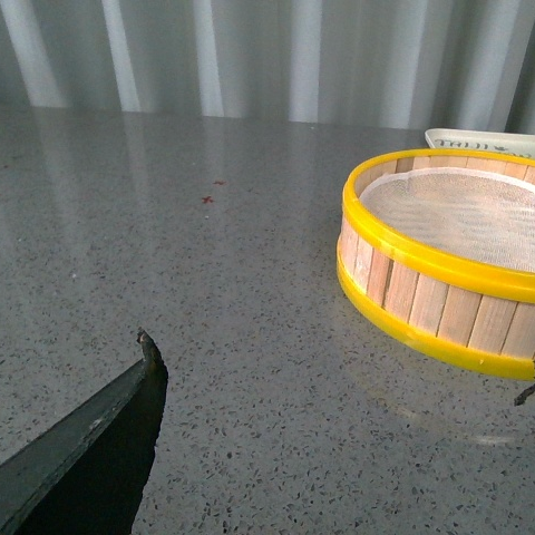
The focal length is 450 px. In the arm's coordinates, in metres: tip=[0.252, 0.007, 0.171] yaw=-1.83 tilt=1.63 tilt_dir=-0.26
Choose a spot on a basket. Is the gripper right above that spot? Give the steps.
Basket: pixel (483, 317)
Going straight down, the gripper lands: below the picture
Offset right in the picture ~ 0.086 m
Offset up in the picture ~ 0.118 m
Picture right, in the arm's axes = (cos(yaw), sin(yaw)) = (cos(-1.83), sin(-1.83)) = (-0.256, -0.967)
Picture up, in the arm's axes = (-sin(yaw), cos(yaw)) = (0.967, -0.256)
Move = offset right * picture right + offset up * picture up = 0.086 * (-0.256, -0.967) + 0.118 * (0.967, -0.256) = (0.092, -0.113) m
Target = tip + move = (0.252, 0.007) + (0.092, -0.113) = (0.344, -0.106) m
Distance to move = sqrt(0.092**2 + (-0.113)**2) = 0.146 m
Lined up (within 0.02 m)? 0.146 >= 0.02, so no
